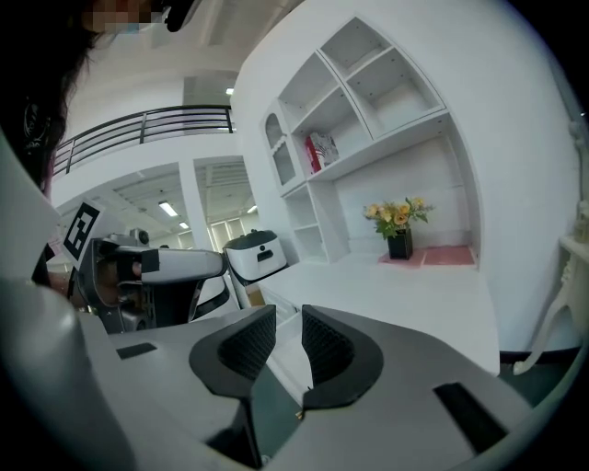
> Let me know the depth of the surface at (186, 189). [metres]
1.496 m
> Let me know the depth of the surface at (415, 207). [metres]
0.373 m
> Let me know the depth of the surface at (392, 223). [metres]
0.450 m
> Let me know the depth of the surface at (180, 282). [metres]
0.109 m
